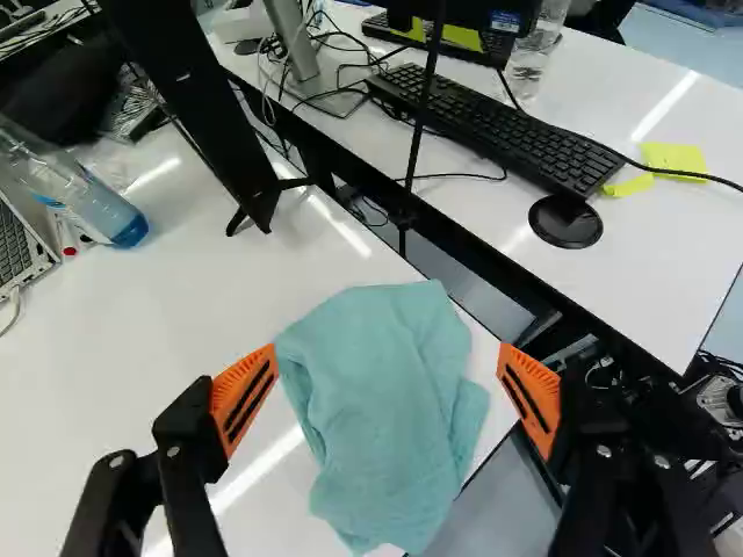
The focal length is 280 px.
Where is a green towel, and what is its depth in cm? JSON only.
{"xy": [373, 366], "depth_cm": 24.9}
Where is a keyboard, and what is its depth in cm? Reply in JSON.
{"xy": [555, 159], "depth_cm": 37.9}
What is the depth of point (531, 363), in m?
0.149
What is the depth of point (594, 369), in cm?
83.5
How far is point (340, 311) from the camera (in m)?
0.279
